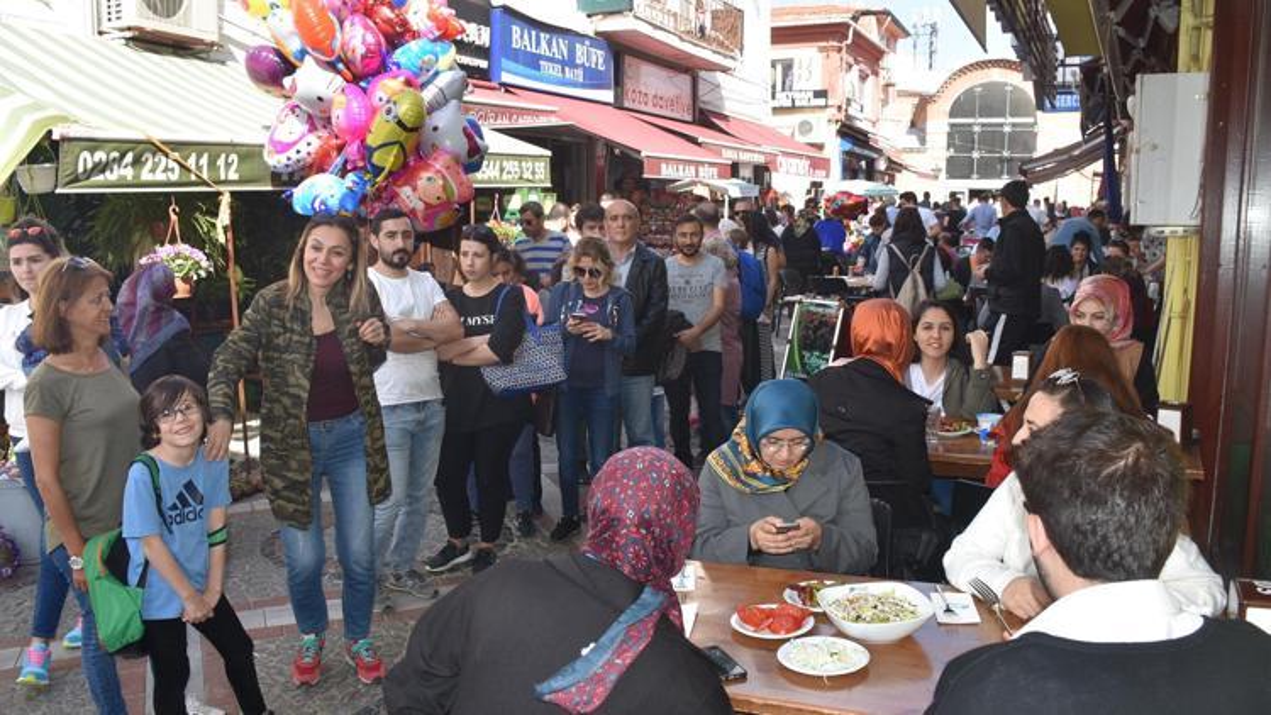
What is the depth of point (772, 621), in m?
2.742
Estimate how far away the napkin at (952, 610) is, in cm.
289.5
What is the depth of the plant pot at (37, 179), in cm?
676.2
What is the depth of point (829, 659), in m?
2.580
